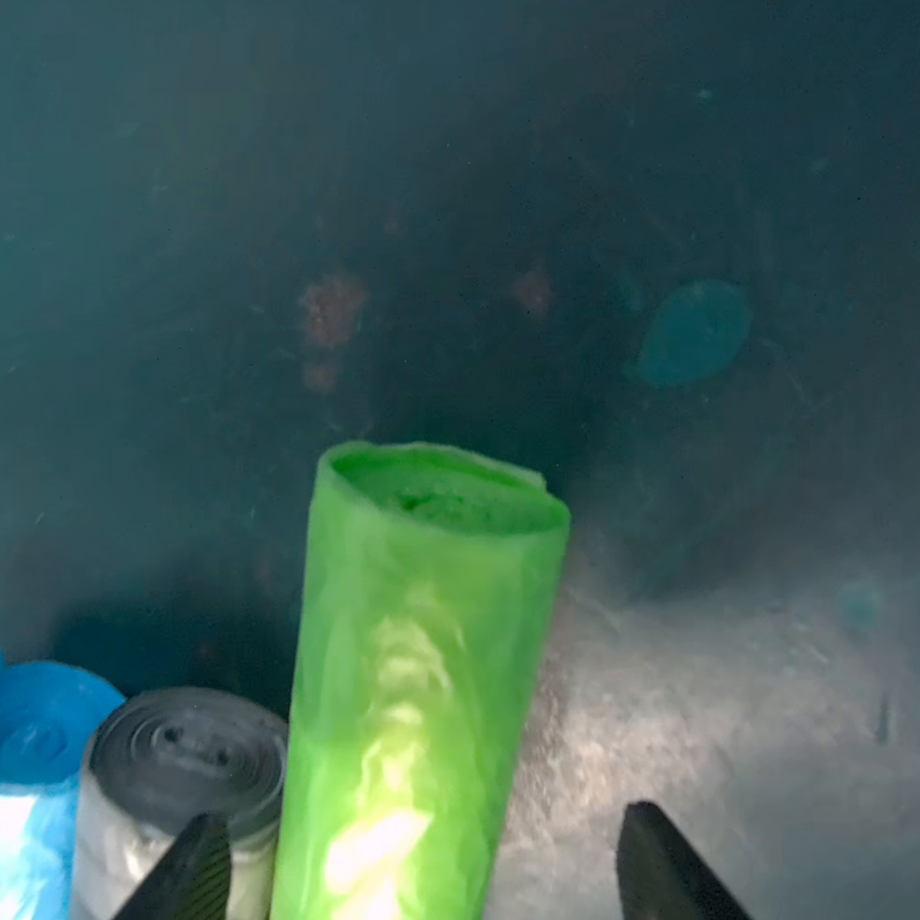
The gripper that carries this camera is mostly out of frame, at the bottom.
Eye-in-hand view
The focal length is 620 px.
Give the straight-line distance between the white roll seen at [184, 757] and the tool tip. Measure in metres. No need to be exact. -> around 0.06 metres
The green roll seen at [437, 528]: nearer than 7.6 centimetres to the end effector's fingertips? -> yes
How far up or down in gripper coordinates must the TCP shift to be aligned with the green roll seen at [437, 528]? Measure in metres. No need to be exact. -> up: 0.05 metres
